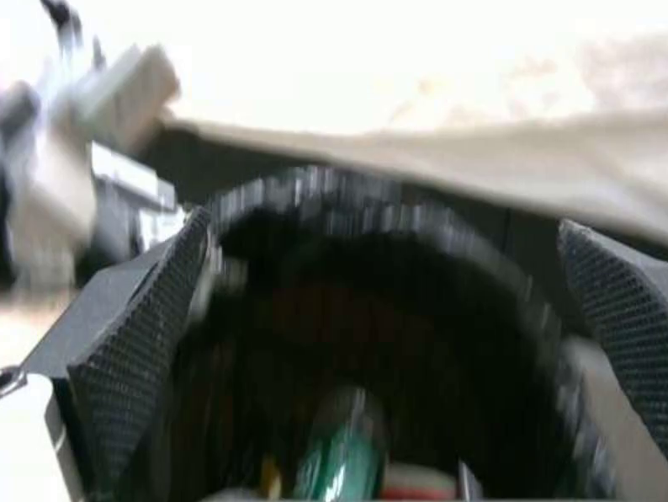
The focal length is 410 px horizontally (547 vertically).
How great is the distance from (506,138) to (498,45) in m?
0.082

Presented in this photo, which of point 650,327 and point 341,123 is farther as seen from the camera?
point 341,123

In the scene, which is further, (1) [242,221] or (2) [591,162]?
(2) [591,162]

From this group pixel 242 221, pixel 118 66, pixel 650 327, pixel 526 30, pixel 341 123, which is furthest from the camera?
pixel 341 123

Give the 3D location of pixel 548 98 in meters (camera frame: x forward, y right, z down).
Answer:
(0.448, 0.244, -0.129)

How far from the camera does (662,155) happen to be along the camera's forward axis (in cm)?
42.5

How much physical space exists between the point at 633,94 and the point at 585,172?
76 mm

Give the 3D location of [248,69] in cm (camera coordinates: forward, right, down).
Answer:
(59.7, -12.3, -19.8)

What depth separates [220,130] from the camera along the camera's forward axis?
652mm

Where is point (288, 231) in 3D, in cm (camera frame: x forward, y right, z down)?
(24.3, -2.6, -0.9)

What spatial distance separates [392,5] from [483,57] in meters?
0.129

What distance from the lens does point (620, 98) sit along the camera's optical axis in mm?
422

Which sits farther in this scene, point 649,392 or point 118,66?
point 118,66

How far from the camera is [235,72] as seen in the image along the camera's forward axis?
1.987ft

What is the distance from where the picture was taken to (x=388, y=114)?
0.529 metres

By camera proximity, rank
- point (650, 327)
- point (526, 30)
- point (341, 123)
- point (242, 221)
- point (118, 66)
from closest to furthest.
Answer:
point (650, 327), point (118, 66), point (242, 221), point (526, 30), point (341, 123)

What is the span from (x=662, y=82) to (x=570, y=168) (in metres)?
0.107

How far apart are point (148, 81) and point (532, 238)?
0.498 metres

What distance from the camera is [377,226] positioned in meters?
0.240

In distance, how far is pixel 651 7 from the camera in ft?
1.285

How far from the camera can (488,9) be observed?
1.530 feet

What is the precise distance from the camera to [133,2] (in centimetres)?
65.3

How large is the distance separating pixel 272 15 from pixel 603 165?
44.8 centimetres
